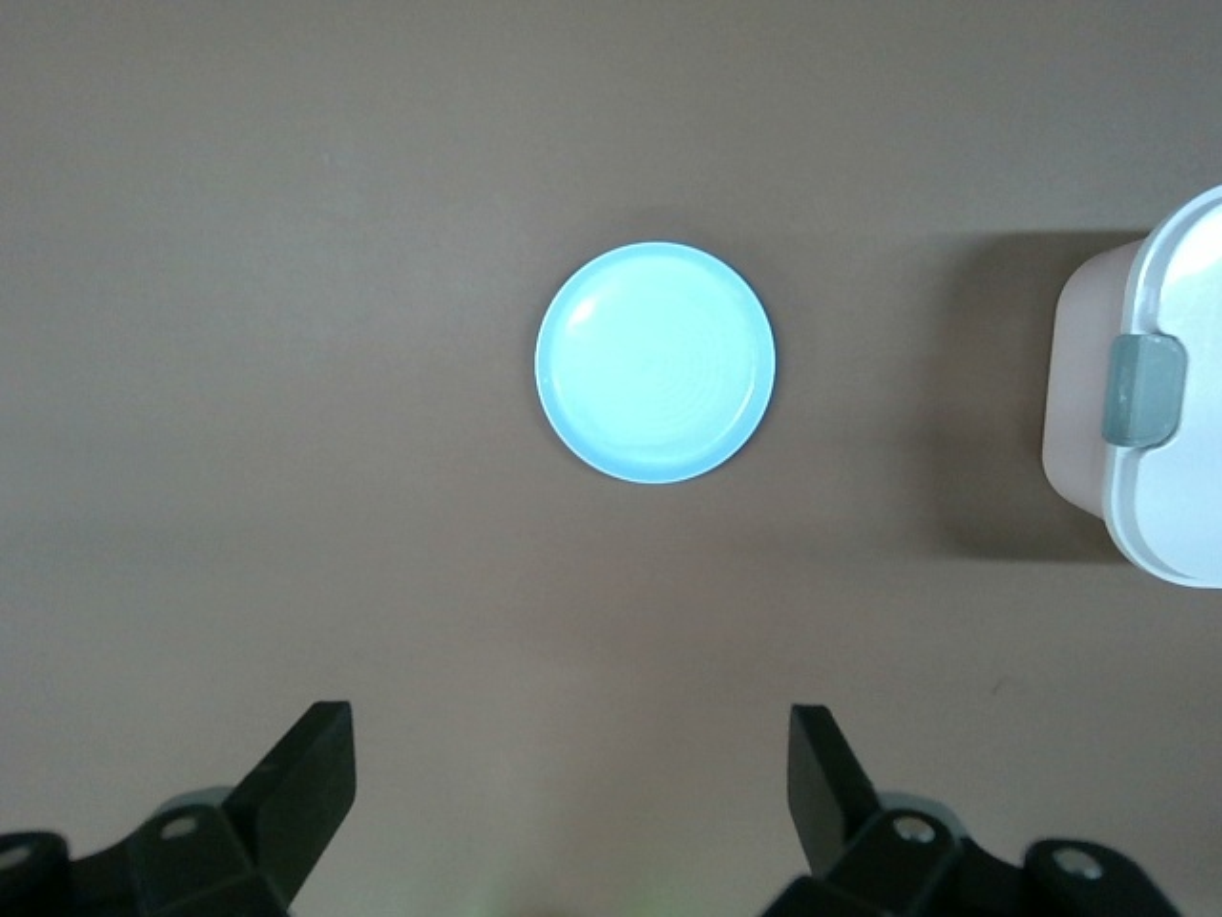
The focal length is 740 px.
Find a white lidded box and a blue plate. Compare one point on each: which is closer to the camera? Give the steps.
White lidded box: pixel (1144, 411), depth ≈ 42.3 cm
Blue plate: pixel (653, 360), depth ≈ 58.5 cm
Depths: 42.3 < 58.5
Closer to the camera: white lidded box
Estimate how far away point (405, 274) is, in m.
0.592
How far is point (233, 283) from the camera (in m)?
0.601
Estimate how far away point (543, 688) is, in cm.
64.4
